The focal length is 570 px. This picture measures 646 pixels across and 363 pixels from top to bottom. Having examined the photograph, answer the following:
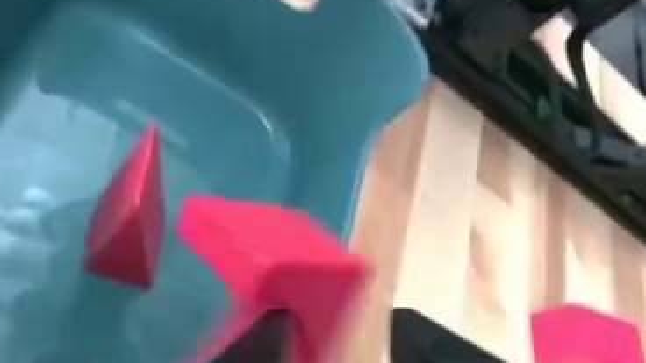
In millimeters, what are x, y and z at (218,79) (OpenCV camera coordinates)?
(-48, -46, 263)

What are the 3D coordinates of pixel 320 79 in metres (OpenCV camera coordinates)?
(-0.002, -0.044, 0.257)

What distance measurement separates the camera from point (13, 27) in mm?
200

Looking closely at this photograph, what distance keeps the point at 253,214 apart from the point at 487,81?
11.51 inches

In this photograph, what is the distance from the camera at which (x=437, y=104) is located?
369 millimetres

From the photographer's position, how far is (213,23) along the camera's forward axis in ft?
0.82

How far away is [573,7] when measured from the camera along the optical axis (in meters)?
0.34

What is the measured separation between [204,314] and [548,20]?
0.27 meters

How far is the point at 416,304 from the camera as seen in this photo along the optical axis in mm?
284

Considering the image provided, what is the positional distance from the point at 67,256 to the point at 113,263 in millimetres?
16

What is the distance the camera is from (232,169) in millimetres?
249

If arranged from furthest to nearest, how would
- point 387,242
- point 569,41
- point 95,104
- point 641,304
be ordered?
point 641,304 → point 569,41 → point 387,242 → point 95,104

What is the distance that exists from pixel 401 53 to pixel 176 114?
3.81 inches

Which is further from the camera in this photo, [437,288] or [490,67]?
[490,67]

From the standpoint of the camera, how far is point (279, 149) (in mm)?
270

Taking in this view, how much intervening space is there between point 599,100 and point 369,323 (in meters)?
0.36

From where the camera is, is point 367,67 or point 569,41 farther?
point 569,41

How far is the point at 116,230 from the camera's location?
18.2cm

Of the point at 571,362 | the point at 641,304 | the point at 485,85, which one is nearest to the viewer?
the point at 571,362

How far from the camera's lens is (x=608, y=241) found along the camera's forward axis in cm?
42.7

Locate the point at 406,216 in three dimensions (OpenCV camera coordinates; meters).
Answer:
(0.044, 0.019, 0.306)

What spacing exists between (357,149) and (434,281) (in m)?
0.10

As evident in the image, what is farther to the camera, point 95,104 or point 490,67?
point 490,67
